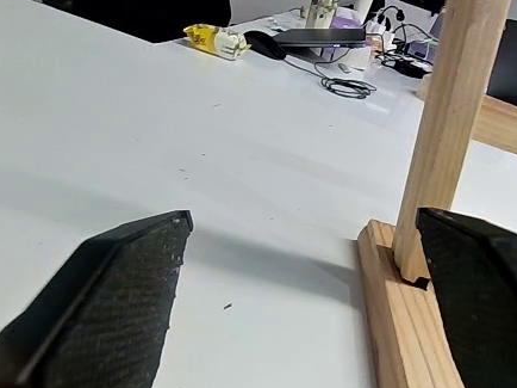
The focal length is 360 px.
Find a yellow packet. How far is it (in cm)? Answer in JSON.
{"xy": [218, 41], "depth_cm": 59.6}
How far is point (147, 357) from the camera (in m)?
0.075
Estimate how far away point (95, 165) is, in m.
0.266
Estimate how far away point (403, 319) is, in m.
0.195
